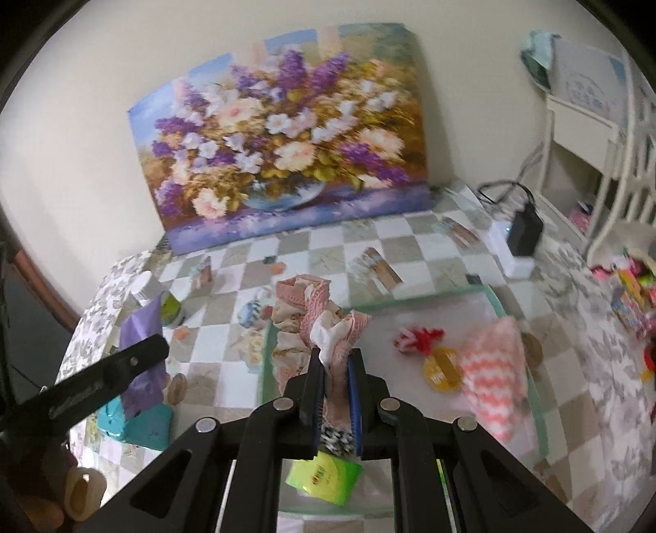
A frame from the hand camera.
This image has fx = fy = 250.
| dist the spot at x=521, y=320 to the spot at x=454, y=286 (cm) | 11 |
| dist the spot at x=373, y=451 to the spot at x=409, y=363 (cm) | 23 |
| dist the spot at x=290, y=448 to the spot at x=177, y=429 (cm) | 32 |
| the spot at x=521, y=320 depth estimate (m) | 0.28 |
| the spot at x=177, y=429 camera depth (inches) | 10 |
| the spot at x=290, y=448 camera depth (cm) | 6 |
